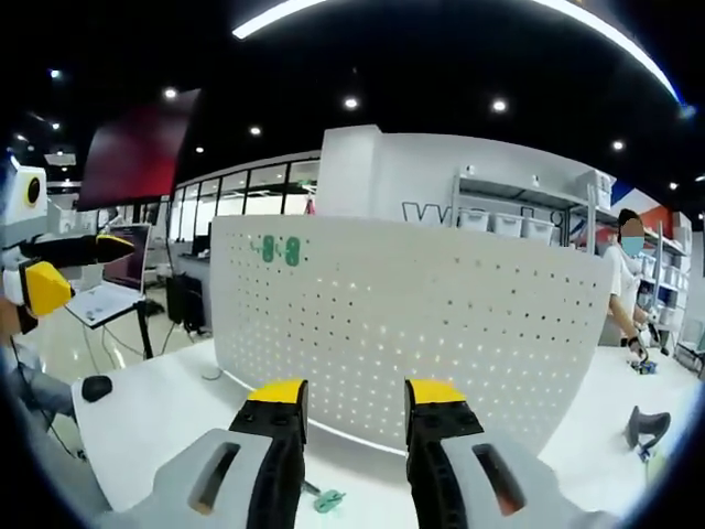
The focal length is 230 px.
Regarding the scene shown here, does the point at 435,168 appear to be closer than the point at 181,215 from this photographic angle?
Yes

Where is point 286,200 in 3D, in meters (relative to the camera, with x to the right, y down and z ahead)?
(-1.203, -1.268, 3.795)

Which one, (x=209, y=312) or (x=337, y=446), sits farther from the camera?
(x=209, y=312)

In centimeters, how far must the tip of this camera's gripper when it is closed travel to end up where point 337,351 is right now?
21.5

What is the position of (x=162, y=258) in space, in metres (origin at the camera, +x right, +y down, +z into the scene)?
(-4.177, -0.313, 3.736)

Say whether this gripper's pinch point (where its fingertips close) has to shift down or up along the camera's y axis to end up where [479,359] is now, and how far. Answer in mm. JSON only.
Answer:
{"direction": "down", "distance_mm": 55}

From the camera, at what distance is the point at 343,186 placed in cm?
262.0

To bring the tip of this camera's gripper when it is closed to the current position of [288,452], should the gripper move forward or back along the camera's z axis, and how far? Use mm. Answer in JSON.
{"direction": "back", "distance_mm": 74}

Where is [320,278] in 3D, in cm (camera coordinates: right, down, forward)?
(-5.2, 0.8, 33.0)

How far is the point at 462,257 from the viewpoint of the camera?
25.2 centimetres

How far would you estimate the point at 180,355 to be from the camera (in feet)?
1.570

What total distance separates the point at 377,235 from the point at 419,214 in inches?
96.67

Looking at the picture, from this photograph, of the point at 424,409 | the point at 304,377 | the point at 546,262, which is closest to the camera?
the point at 424,409

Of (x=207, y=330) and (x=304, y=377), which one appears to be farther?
(x=207, y=330)

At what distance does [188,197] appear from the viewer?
502.2 cm

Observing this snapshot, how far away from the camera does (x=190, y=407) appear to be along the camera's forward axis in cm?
31.7

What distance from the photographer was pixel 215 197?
4.626m

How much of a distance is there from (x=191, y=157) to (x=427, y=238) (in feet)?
20.005

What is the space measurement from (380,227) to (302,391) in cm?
22.9

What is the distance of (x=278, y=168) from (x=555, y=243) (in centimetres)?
448.9

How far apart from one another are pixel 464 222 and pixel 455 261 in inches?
74.57

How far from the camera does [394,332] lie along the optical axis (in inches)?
11.54

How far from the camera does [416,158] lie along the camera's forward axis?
2499mm

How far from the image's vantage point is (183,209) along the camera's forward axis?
201.88 inches

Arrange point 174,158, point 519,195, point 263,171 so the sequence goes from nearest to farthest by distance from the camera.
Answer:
point 174,158 < point 519,195 < point 263,171

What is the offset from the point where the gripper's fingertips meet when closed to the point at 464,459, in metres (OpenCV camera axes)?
(0.017, -0.006, -0.086)

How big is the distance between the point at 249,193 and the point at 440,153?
3.615 m
